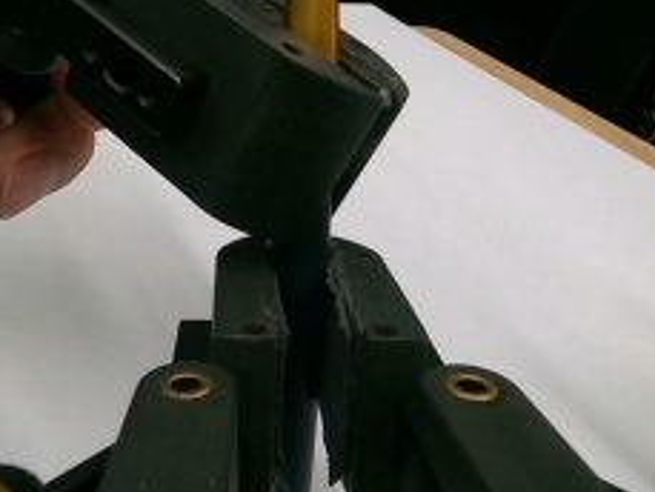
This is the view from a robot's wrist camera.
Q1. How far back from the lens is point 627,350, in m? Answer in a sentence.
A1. Point 627,350 is at a depth of 0.275 metres.

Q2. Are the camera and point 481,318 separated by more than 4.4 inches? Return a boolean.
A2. True

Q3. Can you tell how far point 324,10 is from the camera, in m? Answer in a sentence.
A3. From the lens, point 324,10 is about 0.083 metres away.

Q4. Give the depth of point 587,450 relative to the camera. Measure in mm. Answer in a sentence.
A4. Looking through the camera, point 587,450 is about 223 millimetres away.

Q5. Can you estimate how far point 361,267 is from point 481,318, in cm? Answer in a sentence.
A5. The distance from point 481,318 to point 361,267 is 18.4 centimetres.

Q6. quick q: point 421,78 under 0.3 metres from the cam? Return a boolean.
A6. False

